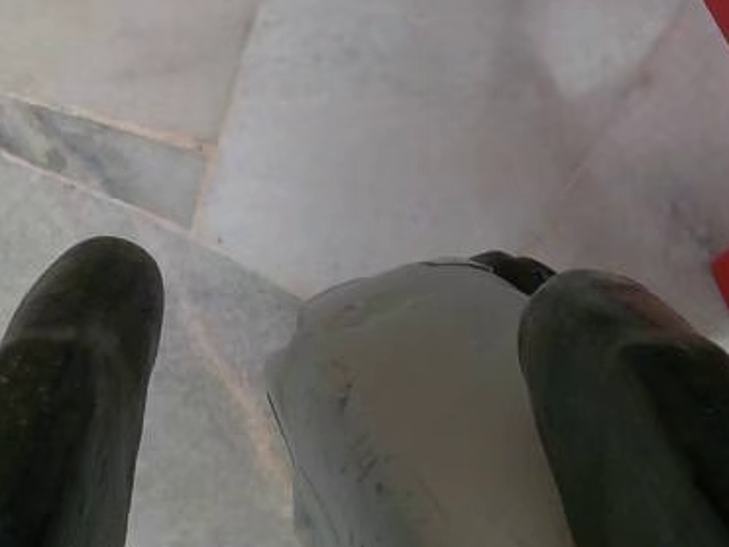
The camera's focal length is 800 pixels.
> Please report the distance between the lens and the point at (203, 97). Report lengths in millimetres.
531
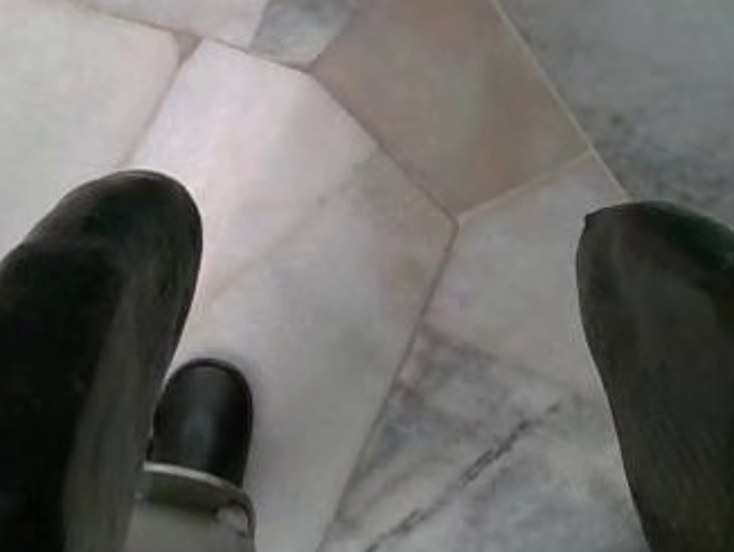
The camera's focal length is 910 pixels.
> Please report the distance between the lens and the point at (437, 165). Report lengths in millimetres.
657
